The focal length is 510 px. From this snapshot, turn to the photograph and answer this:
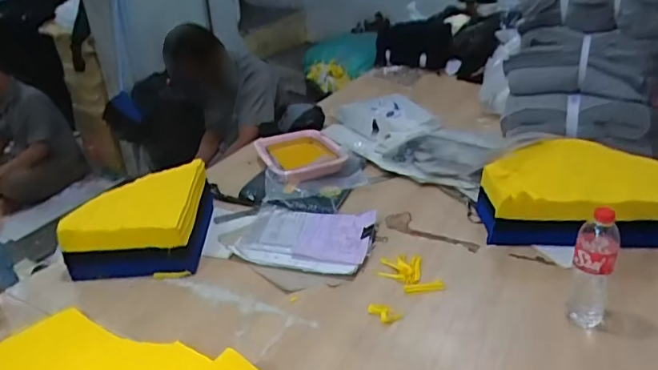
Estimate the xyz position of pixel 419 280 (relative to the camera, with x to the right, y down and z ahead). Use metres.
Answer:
(0.177, 0.188, 1.012)

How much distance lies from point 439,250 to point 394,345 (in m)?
0.307

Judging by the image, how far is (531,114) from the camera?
142.5 centimetres

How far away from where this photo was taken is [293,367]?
2.716 ft

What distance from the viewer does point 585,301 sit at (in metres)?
0.911

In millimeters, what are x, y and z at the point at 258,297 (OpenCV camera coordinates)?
(-139, 221, 1011)

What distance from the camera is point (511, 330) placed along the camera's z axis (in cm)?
88.1

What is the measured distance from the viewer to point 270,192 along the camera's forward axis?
1340 millimetres

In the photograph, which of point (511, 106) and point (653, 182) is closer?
point (653, 182)

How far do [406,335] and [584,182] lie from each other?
0.653 m

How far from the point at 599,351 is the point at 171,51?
2163mm

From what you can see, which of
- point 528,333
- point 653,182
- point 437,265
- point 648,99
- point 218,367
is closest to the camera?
point 218,367

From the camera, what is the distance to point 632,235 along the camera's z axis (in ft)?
3.399

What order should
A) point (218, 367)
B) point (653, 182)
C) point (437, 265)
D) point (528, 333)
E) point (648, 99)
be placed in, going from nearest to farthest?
1. point (218, 367)
2. point (528, 333)
3. point (437, 265)
4. point (653, 182)
5. point (648, 99)

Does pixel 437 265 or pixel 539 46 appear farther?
pixel 539 46

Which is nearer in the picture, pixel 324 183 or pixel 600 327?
pixel 600 327

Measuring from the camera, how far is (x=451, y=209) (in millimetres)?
1248

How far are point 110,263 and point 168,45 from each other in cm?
158.9

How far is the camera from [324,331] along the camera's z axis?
0.904 metres

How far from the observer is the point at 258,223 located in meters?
1.245

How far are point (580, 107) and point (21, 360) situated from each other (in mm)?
1362

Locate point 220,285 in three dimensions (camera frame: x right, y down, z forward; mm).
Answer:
(-225, 208, 1067)

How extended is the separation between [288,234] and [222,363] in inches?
18.26
